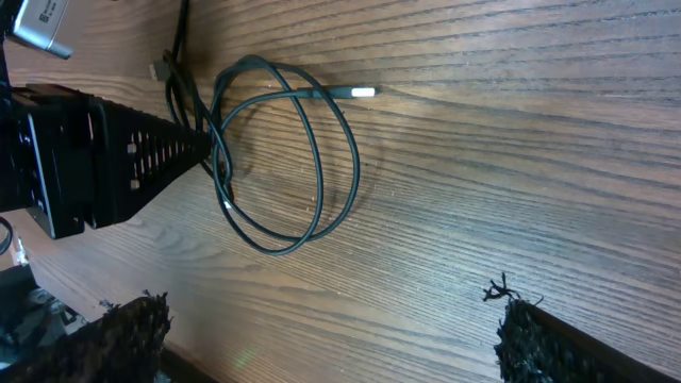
* **distance between point column 557, row 140 and point column 31, row 65 (centimeters):** 56.4
* **measured depth of point column 603, row 242 (centimeters):** 17.2
* **point column 415, row 345 behind point column 557, row 140 (depth) (centimeters):** 8.5
* **point column 566, row 86 distance to camera (centimeters):** 16.0
